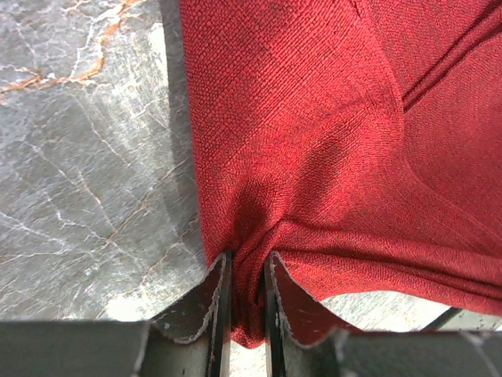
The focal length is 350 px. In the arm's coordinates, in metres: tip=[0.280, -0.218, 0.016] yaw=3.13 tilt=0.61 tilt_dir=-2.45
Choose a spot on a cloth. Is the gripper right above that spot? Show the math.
Cloth: at (363, 128)
Going straight down, the gripper lands at: (248, 258)
Gap right in the picture ≈ 0.061 m
Gap up in the picture ≈ 0.047 m
Picture right, in the arm's axes = (cos(yaw), sin(yaw)) = (cos(3.13), sin(3.13)) = (-1.000, 0.012)
Picture up, in the arm's axes = (-sin(yaw), cos(yaw)) = (-0.012, -1.000)
Move = gap right · picture right + gap up · picture up = 0.061 · (-1.000, 0.012) + 0.047 · (-0.012, -1.000) = (-0.062, -0.046) m
New position = tip + move = (0.280, -0.218) + (-0.062, -0.046) = (0.218, -0.264) m
Length of the move = √((-0.062)² + (-0.046)²) = 0.077 m
Lined up (within 0.02 m)? 0.077 ≥ 0.02, so no
